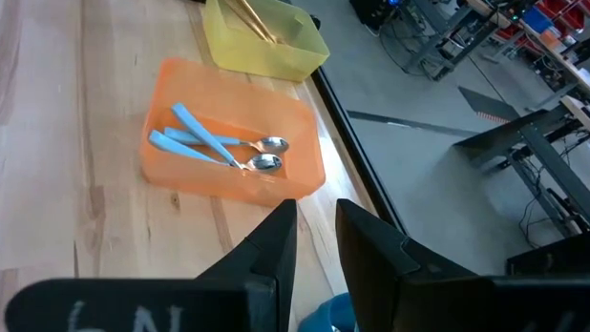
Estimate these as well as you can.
Query: The spot at pixel column 475, row 209 is how far from the camera? Tell me briefly.
Result: It's 234 cm away.
Query: How far away does the spot at pixel column 564, row 10 sit from the point where this was shot? Tell me briefly.
Result: Maybe 487 cm.
Query: Does the camera see the spot at pixel column 278, row 224 from a shorter distance than the spot at pixel column 375, row 76?
Result: Yes
Query: what depth is the spot at pixel column 512, row 233 at
Tell me briefly.
Result: Close to 241 cm.
Query: Find the distance between the spot at pixel column 439, row 146 and the camera. Tell me briefly.
Result: Roughly 263 cm from the viewpoint.
Query: For this image, determine the depth of the spot at pixel column 530, row 144. Tell me briefly.
Result: About 237 cm from the camera.
